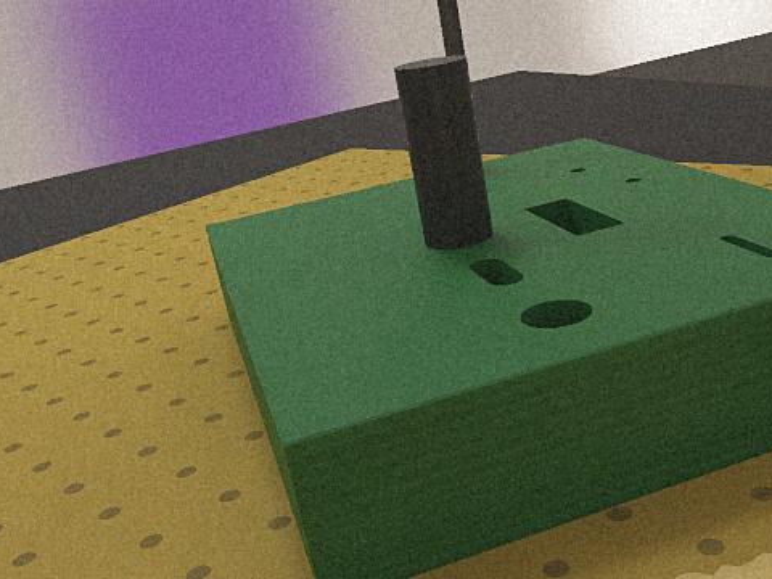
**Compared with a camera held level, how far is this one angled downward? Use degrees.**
19

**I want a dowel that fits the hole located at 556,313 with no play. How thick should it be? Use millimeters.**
16

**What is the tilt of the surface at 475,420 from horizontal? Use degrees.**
90

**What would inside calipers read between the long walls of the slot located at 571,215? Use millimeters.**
15

